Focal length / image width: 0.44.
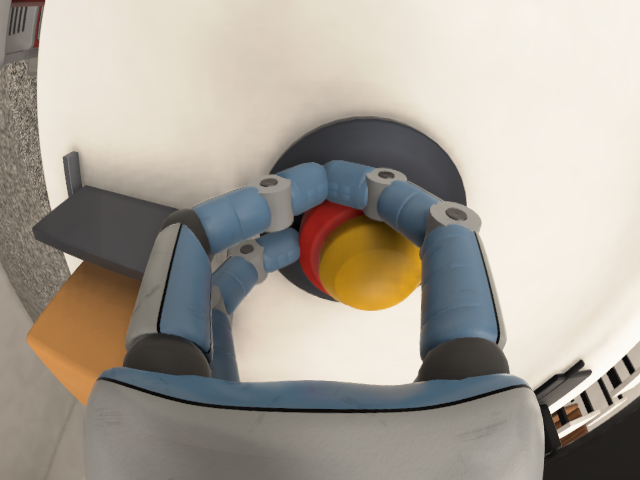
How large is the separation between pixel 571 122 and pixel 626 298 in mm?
344

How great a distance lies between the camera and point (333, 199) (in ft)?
0.377

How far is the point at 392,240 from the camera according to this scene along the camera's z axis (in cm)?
11.1

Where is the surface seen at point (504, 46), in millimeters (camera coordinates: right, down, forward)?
(99, -104, 101)

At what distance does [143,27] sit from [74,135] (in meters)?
0.091

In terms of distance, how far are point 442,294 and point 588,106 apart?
191mm

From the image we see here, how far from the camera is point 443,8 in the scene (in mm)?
95

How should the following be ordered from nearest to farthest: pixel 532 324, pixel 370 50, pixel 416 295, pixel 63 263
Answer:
pixel 370 50 < pixel 416 295 < pixel 532 324 < pixel 63 263

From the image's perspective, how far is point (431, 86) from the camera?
0.120 metres

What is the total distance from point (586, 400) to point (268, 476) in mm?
2733

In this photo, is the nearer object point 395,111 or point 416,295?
point 395,111

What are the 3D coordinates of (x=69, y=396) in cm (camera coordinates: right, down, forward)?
(-356.2, 222.6, 236.2)

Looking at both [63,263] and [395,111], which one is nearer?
[395,111]

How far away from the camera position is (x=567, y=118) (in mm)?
117

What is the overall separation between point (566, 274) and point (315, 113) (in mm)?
264

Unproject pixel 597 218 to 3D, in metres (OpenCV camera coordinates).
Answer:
(0.241, -0.019, 0.156)

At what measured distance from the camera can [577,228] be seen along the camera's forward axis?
0.163 m

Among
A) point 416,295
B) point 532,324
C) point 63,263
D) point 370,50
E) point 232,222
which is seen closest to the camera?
point 232,222

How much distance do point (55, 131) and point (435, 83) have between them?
9.91 inches

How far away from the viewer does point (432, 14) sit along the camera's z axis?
98mm

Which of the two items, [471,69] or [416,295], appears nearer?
[471,69]

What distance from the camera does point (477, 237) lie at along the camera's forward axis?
70 mm

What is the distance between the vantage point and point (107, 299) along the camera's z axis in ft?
0.408
